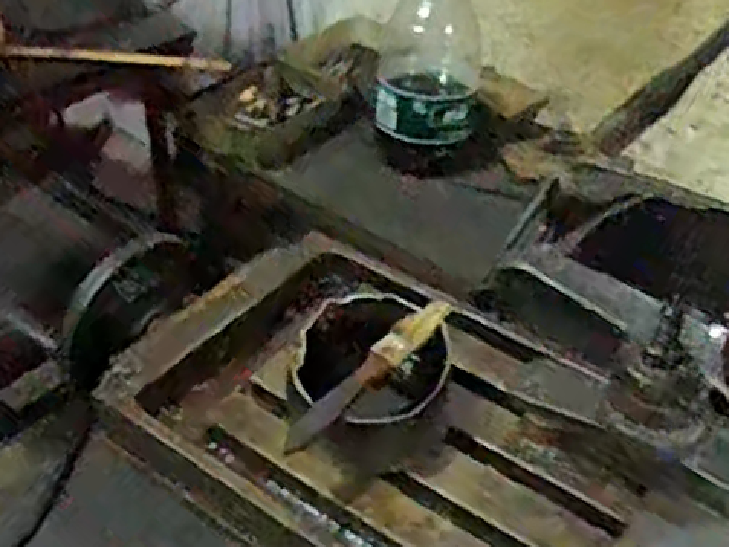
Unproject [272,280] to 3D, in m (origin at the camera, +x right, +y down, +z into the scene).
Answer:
(-0.075, 0.006, 0.765)

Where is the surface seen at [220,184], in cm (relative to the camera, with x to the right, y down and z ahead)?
(-28.3, -17.6, 184.2)

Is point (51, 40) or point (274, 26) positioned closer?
point (51, 40)

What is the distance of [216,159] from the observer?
1821 mm

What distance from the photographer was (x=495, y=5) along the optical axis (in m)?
1.867

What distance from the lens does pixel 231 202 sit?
6.082ft

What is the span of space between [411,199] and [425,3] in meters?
0.346

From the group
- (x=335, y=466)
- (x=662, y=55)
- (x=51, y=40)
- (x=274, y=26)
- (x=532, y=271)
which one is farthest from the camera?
(x=274, y=26)

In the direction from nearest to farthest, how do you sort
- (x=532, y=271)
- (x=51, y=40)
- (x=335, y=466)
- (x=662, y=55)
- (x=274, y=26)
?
1. (x=335, y=466)
2. (x=532, y=271)
3. (x=51, y=40)
4. (x=662, y=55)
5. (x=274, y=26)

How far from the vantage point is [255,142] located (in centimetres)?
181.9

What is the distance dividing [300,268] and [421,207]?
3.145 ft

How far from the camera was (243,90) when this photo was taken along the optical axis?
1.762 meters

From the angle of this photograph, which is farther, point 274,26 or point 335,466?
point 274,26

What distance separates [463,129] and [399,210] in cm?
20.2

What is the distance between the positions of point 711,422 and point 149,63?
135.3cm

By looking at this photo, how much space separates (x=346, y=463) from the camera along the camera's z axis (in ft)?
1.941

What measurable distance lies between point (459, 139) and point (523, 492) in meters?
1.068

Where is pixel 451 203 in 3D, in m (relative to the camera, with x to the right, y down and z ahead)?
(0.157, -0.125, 1.679)

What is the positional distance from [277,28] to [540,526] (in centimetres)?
188.2

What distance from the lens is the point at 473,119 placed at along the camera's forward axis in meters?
1.603

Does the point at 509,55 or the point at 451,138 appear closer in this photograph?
the point at 451,138

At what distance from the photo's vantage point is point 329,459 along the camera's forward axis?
0.590 metres

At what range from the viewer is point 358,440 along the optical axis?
0.596 meters
